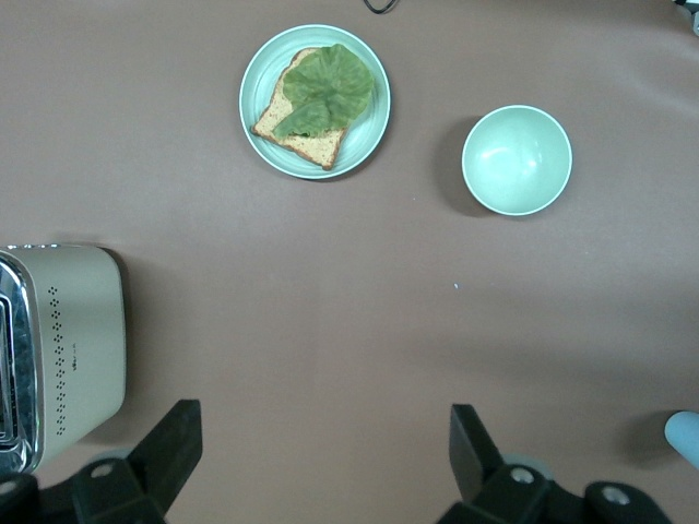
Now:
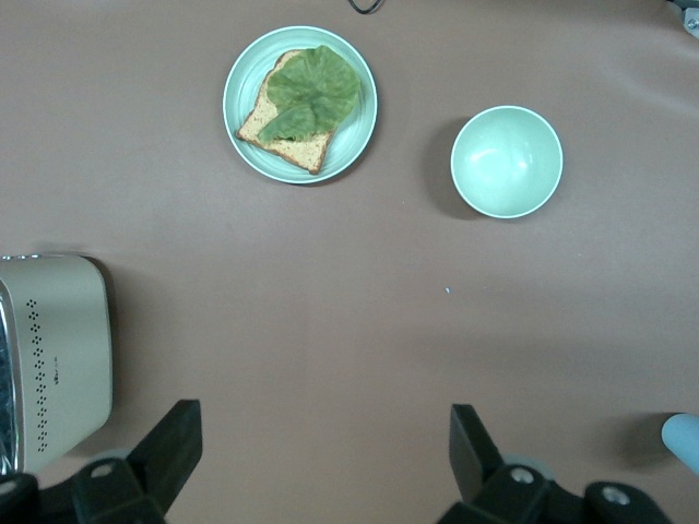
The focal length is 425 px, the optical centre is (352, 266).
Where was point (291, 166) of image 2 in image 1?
[304, 162]
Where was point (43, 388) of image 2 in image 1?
[62, 373]
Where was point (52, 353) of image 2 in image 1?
[71, 339]
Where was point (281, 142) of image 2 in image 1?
[295, 138]
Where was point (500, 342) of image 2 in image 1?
[507, 337]
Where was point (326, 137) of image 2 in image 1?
[339, 133]
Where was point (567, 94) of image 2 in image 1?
[577, 95]
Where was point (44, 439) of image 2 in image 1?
[62, 423]
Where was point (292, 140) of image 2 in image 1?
[306, 136]
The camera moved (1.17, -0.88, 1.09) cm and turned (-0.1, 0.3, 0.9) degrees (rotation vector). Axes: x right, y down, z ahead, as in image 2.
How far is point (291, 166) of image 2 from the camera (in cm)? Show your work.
Same point in image 1: (304, 162)
Lens distortion: small
Without the rotation = (304, 162) rotated by (0.1, -0.3, -0.9) degrees = (300, 162)
Shift in x = 300 − 291 = 9 px, too small to triangulate
Estimated depth ≈ 56.2 cm
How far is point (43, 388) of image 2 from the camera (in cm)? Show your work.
Same point in image 1: (62, 373)
Lens distortion: small
Without the rotation = (62, 373) rotated by (0.1, -0.3, -0.9) degrees = (61, 377)
Shift in x = 61 − 43 = 18 px
Pixels from centre = 61 − 352 = -291 px
Depth = (focal length × move right − pixels from centre × move ahead) ÷ shift = (425 × 1.17 − (-291) × 1.09) ÷ 18 = (497.25 − (-317.19)) ÷ 18 = 814.44 ÷ 18 = 45.2 cm
